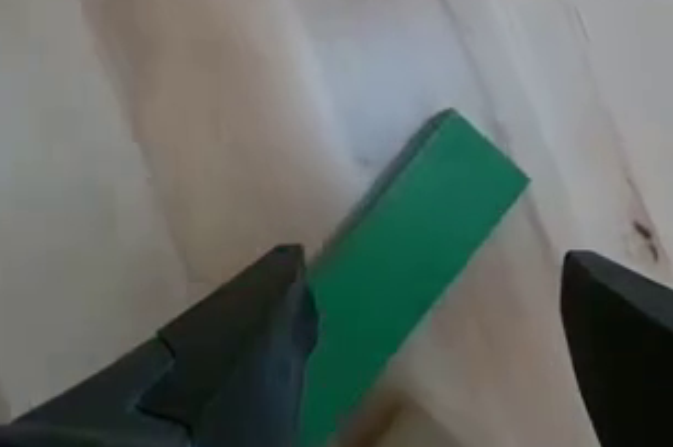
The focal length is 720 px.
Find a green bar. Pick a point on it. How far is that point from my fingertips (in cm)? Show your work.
Where the fingertips would meet: at (447, 275), depth ≈ 10.9 cm
Green bar: at (402, 268), depth ≈ 14.8 cm
Forward = object depth - fingertip depth = 14.8 - 10.9 = 3.9 cm
Right of the fingertips ≈ -0.6 cm
Down from the fingertips ≈ 0.5 cm
Straight-line distance = √(forward² + right² + down²) = √(3.9² + (-0.6)² + 0.5²) = 4.0 cm
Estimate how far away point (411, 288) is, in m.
0.148
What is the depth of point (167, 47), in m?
0.158
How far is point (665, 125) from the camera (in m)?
0.174
